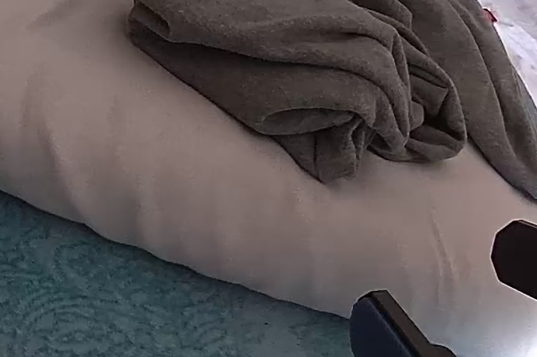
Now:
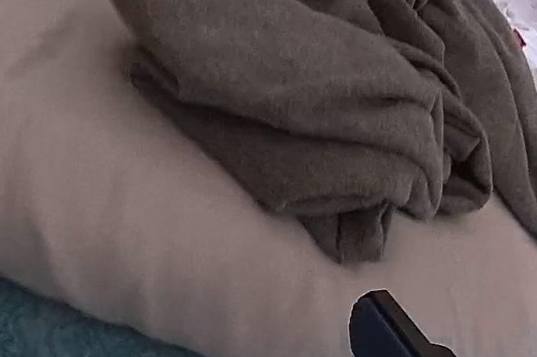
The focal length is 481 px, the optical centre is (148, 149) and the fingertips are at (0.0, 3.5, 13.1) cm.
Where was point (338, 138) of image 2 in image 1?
[304, 62]
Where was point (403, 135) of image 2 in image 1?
[361, 60]
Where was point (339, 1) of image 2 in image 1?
out of view
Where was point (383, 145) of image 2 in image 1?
[345, 68]
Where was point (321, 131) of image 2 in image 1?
[289, 56]
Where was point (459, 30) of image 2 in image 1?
[425, 2]
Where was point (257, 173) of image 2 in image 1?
[238, 98]
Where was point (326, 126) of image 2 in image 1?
[292, 52]
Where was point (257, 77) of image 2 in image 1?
[232, 17]
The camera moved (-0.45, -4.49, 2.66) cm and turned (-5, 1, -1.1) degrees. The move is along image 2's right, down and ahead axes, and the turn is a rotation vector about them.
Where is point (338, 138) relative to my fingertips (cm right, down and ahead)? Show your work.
Same point in image 1: (304, 62)
Lens distortion: small
With the camera's turn undone = (304, 62) rotated by (5, -1, 1.1) degrees = (300, 21)
Parallax in y = 21 − 138 = -117 px
Pixels from centre = 21 − 149 = -128 px
Depth = (focal length × move down − pixels from centre × move ahead) / parallax = (481 × (-4.49) − (-128) × 2.66) / (-117) = (-2159.69 − (-340.48)) / (-117) = -1819.21 / (-117) = 15.5 cm
Right of the camera ≈ 6.5 cm
Down from the camera ≈ -0.4 cm
From the fingertips = (right, down, depth) − fingertips = (6.5, -0.4, 15.5) − (0.0, 3.5, 13.1) = (6.5, -3.9, 2.4) cm
Between the fingers? no
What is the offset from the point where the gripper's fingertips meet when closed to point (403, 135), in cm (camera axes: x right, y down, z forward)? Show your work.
Same point in image 1: (361, 60)
Lens distortion: significant, but it mostly cancels in the depth
With the camera's turn undone = (361, 60) rotated by (5, -1, 1.1) degrees = (357, 21)
Parallax in y = 21 − 135 = -114 px
Pixels from centre = 21 − 149 = -128 px
Depth = (focal length × move down − pixels from centre × move ahead) / parallax = (481 × (-4.49) − (-128) × 2.66) / (-114) = (-2159.69 − (-340.48)) / (-114) = -1819.21 / (-114) = 16.0 cm
Right of the camera ≈ 9.4 cm
Down from the camera ≈ -0.5 cm
From the fingertips = (right, down, depth) − fingertips = (9.4, -0.5, 16.0) − (0.0, 3.5, 13.1) = (9.4, -4.0, 2.9) cm
Between the fingers? no
